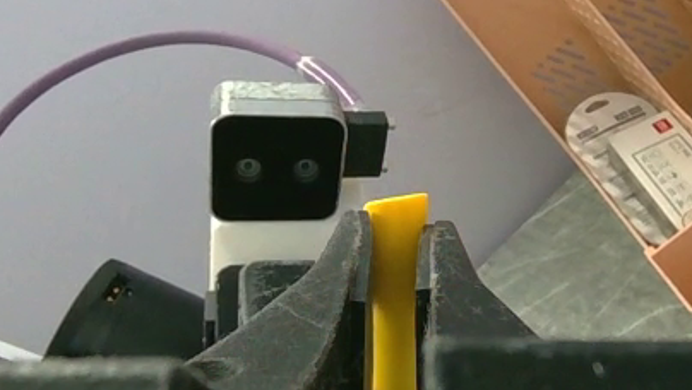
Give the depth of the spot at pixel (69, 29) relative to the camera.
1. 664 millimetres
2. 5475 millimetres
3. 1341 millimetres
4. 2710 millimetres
1
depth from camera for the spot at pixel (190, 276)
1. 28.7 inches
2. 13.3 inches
1
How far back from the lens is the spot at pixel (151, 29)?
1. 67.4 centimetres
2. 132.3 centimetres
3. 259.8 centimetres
1
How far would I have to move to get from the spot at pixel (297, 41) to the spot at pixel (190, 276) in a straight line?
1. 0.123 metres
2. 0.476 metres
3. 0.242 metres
3
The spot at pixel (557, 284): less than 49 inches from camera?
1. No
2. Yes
2
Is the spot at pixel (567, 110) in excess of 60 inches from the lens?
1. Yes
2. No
2
